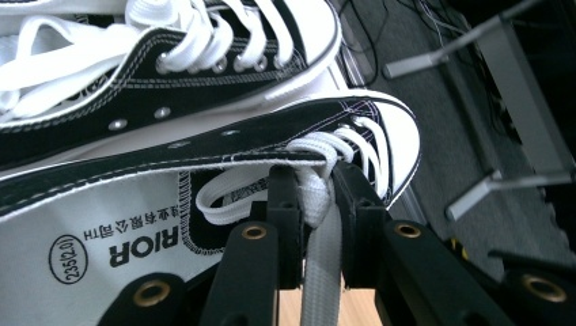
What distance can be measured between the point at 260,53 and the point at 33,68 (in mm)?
108

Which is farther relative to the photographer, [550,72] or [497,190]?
[497,190]

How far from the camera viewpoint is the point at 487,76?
1722 millimetres

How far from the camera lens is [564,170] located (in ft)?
4.73

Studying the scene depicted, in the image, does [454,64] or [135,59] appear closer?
[135,59]

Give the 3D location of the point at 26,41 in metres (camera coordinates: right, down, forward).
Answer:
(-0.114, -0.053, 0.128)

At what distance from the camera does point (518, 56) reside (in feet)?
4.70

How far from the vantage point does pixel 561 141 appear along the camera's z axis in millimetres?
1465

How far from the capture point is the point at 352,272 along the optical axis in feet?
0.25

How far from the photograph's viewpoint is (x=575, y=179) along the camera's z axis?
4.606 feet

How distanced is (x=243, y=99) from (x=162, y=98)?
0.05 m

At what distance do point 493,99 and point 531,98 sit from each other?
0.29 m

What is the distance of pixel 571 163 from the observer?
1.42 metres

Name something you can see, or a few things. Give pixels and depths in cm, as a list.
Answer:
- white shoelace [319, 231]: 8.6 cm

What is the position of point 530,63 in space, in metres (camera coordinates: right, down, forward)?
(1.250, -0.513, 1.507)

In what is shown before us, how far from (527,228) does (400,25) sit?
1.41 metres

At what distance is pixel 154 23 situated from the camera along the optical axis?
0.13 meters

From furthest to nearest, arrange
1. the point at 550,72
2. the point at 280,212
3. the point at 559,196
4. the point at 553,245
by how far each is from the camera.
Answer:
the point at 553,245, the point at 559,196, the point at 550,72, the point at 280,212
